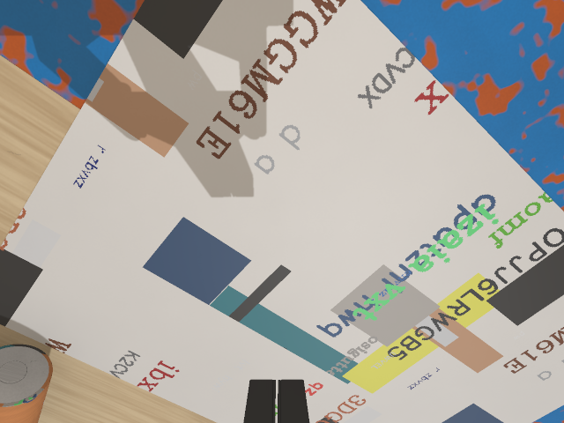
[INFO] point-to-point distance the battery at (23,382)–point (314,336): 14 centimetres
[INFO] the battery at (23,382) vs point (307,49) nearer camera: Point (307,49)
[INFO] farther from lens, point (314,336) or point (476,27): Point (314,336)
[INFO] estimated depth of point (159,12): 12 centimetres
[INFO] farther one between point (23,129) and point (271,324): Point (271,324)
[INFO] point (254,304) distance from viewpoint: 18 centimetres
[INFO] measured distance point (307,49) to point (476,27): 6 centimetres
